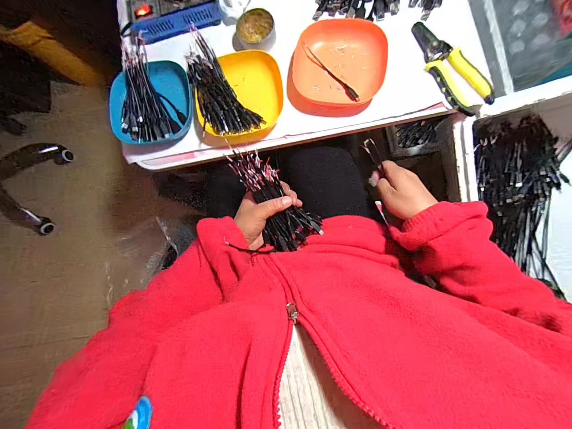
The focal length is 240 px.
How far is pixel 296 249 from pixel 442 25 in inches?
16.72

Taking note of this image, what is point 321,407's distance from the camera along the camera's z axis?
0.555ft

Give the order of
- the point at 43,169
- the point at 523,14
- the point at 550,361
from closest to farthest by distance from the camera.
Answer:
1. the point at 550,361
2. the point at 523,14
3. the point at 43,169

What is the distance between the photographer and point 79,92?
108.8cm

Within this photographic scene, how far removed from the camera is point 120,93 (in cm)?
41.0

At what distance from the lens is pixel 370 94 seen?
37.6cm

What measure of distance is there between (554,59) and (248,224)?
37.74 inches

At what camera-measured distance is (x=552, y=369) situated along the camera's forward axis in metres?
0.159

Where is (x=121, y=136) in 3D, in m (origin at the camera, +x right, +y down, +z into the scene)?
(-0.278, -0.133, 0.408)

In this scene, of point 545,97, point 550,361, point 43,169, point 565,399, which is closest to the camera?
point 565,399

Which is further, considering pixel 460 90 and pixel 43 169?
pixel 43 169

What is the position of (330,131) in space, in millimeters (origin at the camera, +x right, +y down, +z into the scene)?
(72, -133, 383)

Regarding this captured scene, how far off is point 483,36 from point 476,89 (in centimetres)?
50.5

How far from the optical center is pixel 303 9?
1.374ft

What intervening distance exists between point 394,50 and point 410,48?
24mm

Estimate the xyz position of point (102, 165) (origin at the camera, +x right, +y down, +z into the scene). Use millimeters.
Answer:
(-906, -241, 1194)

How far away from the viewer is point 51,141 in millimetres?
1012

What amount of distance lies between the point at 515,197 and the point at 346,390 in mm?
527

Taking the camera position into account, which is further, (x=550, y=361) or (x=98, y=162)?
(x=98, y=162)

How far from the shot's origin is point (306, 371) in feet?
0.627

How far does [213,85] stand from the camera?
385 mm

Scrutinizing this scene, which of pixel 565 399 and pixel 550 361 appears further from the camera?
pixel 550 361
